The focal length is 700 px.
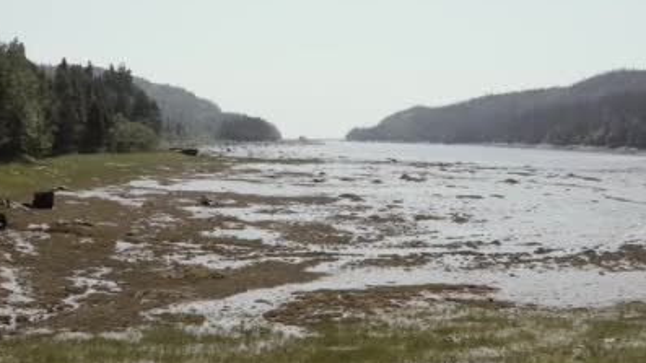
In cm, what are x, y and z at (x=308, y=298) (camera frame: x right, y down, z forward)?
(-71, 566, 3353)

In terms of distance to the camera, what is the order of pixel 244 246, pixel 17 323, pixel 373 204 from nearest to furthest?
1. pixel 17 323
2. pixel 244 246
3. pixel 373 204

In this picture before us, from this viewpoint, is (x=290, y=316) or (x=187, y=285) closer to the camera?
(x=290, y=316)

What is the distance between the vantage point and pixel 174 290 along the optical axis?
3437cm

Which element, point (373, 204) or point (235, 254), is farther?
point (373, 204)

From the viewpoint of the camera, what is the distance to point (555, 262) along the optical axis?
45.1 metres

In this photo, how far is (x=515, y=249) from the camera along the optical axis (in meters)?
50.1

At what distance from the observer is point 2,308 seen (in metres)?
28.8

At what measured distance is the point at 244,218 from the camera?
62418 mm

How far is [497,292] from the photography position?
36.4 meters

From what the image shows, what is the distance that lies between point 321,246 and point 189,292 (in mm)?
17008

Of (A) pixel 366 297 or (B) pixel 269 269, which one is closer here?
(A) pixel 366 297

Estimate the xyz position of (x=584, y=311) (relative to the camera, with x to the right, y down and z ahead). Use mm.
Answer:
(11740, 5847, 31346)

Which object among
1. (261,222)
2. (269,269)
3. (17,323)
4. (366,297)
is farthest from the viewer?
(261,222)

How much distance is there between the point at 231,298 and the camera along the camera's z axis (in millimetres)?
33260

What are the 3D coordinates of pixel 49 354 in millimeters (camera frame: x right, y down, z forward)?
(-8737, 5519, 22067)

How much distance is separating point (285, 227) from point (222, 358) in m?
35.8

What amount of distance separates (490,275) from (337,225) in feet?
70.4

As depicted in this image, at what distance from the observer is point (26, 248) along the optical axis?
40776 millimetres

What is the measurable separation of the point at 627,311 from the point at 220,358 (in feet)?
61.9

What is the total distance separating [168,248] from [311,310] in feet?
60.3

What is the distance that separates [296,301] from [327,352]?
31.5ft

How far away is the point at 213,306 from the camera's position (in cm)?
3153
